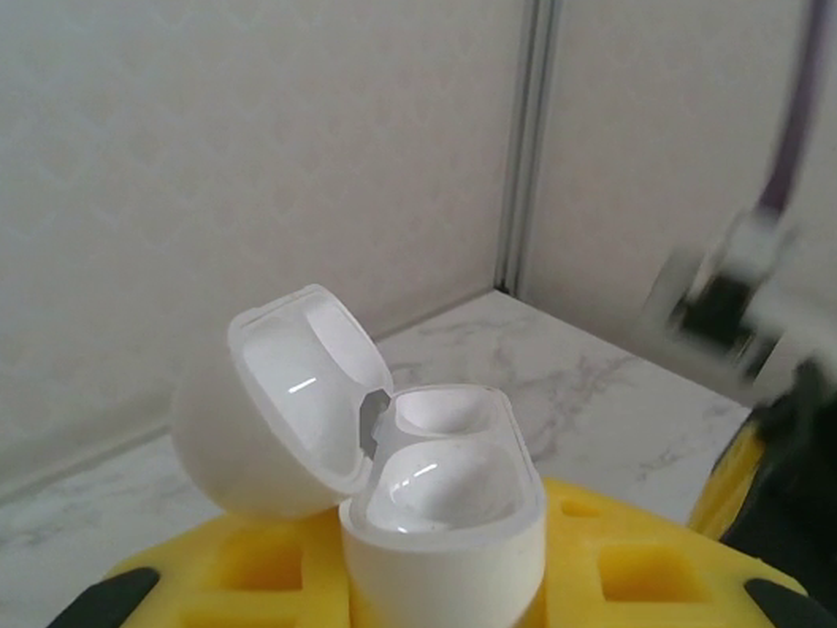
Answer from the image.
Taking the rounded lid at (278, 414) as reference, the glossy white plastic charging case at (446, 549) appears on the right side in the photo.
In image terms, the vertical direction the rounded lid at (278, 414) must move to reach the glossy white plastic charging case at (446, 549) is down.
